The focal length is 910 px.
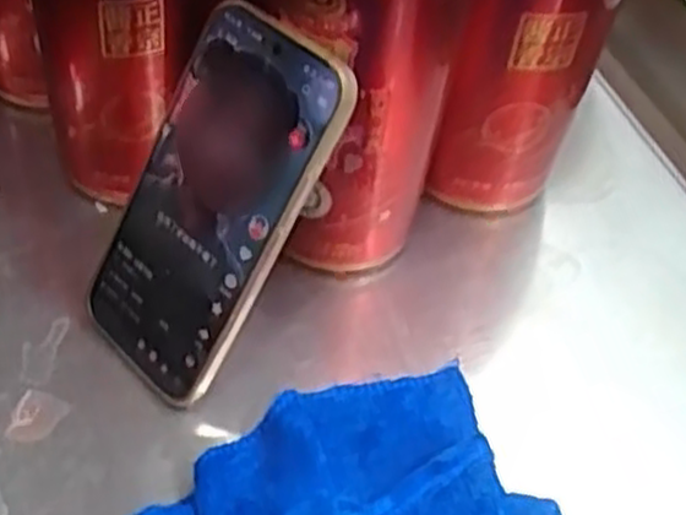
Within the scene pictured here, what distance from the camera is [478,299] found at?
44.6 cm

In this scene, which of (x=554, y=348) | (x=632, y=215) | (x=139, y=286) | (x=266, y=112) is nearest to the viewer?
(x=266, y=112)

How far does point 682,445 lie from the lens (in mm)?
413

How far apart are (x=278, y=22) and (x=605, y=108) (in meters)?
0.231

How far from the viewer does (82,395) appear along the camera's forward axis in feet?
1.278

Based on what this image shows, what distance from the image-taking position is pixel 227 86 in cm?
35.6

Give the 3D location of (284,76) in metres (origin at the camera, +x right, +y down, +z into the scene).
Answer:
(-0.022, -0.069, 0.343)

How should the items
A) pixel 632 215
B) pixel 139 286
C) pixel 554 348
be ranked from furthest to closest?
pixel 632 215
pixel 554 348
pixel 139 286

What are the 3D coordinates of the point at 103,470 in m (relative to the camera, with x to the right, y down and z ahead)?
(-0.097, 0.086, 0.365)

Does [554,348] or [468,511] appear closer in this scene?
[468,511]

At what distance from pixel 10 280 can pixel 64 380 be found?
0.065m

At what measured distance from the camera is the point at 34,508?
34.9 centimetres

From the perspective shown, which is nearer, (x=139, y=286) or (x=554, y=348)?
(x=139, y=286)

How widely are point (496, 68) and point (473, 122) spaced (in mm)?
34

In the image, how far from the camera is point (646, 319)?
44.5cm

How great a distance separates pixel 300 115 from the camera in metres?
0.340

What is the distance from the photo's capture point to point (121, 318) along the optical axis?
39.7 cm

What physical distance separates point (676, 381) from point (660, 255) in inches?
2.66

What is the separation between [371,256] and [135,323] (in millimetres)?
117

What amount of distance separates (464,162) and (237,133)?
141 mm

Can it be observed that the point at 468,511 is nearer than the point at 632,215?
Yes

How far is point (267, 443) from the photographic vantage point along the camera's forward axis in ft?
1.217

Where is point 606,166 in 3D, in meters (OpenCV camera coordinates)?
(0.135, -0.048, 0.494)
